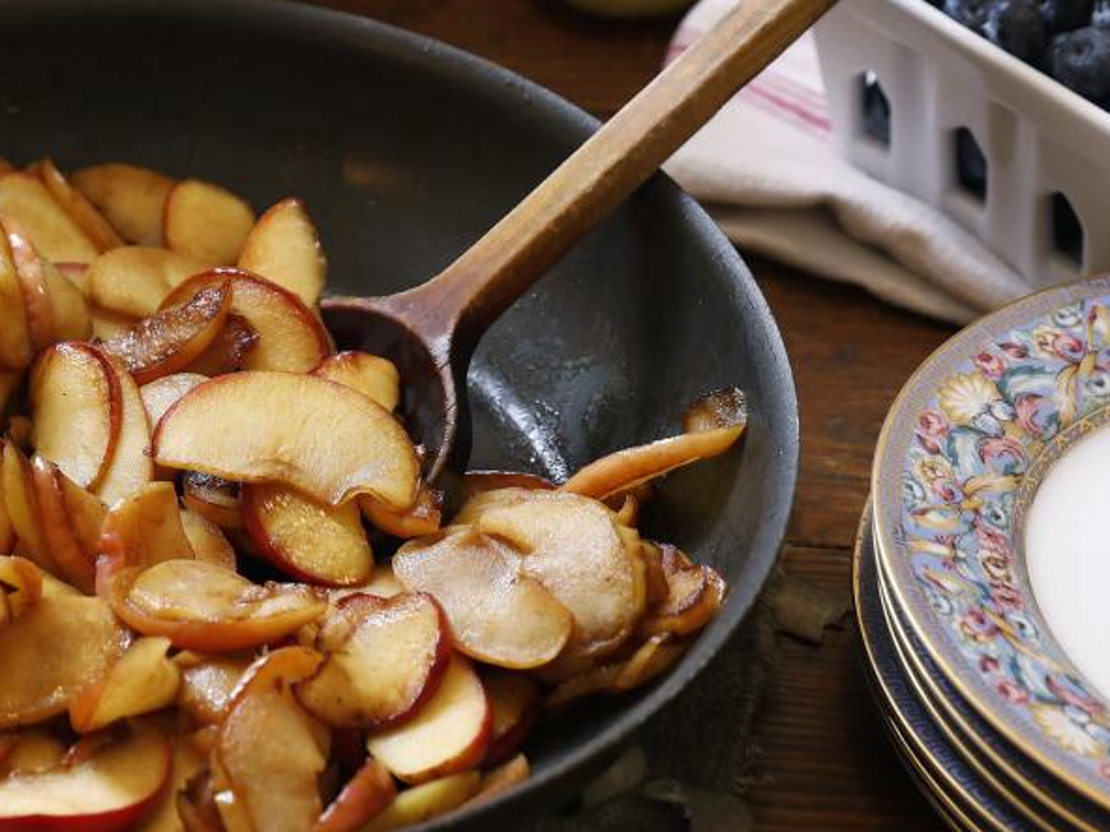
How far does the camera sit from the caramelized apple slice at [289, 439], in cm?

approx. 74.7cm

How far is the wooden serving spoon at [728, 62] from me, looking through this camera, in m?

approx. 0.785m

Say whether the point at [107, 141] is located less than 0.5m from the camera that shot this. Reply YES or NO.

NO

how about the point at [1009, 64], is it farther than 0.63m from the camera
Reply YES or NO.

YES

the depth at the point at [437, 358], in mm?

approx. 776mm

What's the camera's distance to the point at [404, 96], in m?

approx. 0.832m

